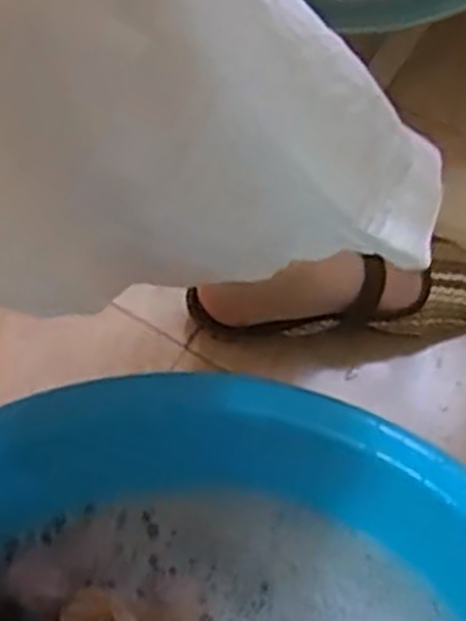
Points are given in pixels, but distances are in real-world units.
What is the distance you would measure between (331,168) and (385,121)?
3.2 cm

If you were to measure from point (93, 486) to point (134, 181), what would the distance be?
0.243 meters

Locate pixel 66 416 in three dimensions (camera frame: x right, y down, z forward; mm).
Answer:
(-97, 62, 516)

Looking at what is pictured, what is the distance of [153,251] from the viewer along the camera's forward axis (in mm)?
450

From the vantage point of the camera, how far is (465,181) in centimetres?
78.2

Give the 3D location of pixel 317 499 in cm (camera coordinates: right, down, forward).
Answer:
(5.1, 11.5, 53.2)

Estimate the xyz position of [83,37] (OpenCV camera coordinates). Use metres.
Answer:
(-0.048, -0.088, 0.284)

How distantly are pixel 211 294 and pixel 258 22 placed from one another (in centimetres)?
35.9

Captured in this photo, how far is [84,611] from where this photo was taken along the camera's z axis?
21.39 inches

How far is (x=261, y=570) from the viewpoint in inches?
21.58

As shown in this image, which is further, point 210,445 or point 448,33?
point 448,33

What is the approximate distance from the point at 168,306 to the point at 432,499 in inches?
11.87

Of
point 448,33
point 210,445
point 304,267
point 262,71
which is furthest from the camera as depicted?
point 448,33

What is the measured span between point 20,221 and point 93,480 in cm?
25.4

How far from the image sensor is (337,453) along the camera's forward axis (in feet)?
1.609

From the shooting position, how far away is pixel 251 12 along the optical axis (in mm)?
300

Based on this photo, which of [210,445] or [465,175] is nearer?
[210,445]

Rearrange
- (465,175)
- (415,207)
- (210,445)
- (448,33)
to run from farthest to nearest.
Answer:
(448,33), (465,175), (210,445), (415,207)

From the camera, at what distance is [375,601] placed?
0.534 m

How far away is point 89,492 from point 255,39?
34.0 centimetres

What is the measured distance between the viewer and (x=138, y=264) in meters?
0.480

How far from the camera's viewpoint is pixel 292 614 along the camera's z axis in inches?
21.01

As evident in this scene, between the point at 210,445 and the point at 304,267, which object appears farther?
the point at 304,267
